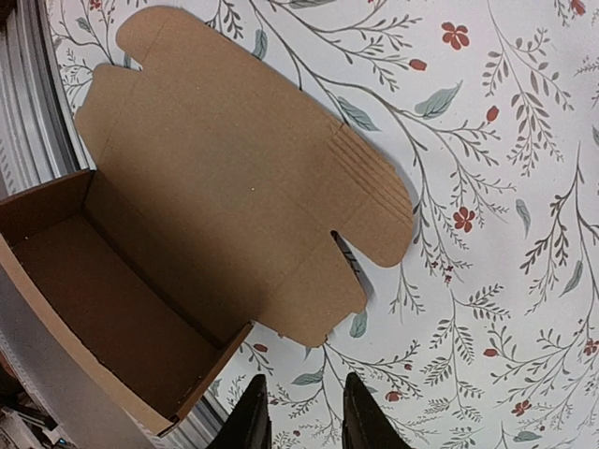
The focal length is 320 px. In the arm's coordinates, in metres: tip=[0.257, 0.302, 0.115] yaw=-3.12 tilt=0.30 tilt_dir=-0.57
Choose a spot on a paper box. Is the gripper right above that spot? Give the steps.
Paper box: at (146, 259)
Going straight down, the gripper lands at: (345, 266)
Offset right in the picture: about -0.154 m
Offset up in the picture: about -0.010 m (measured in the arm's xy plane; from this camera angle, the point appears above the landing spot)
Picture right, in the arm's axes = (cos(yaw), sin(yaw)) = (cos(-3.12), sin(-3.12)) = (-1.000, -0.022)
Picture up, in the arm's axes = (-sin(yaw), cos(yaw)) = (0.022, -1.000)
Move = offset right * picture right + offset up * picture up = -0.154 * (-1.000, -0.022) + (-0.010) * (0.022, -1.000) = (0.154, 0.013) m
Goal = tip + move = (0.257, 0.302) + (0.154, 0.013) = (0.411, 0.315) m
Length of the move = sqrt(0.154^2 + 0.013^2) = 0.155 m
Lined up (within 0.02 m)? 0.155 >= 0.02, so no
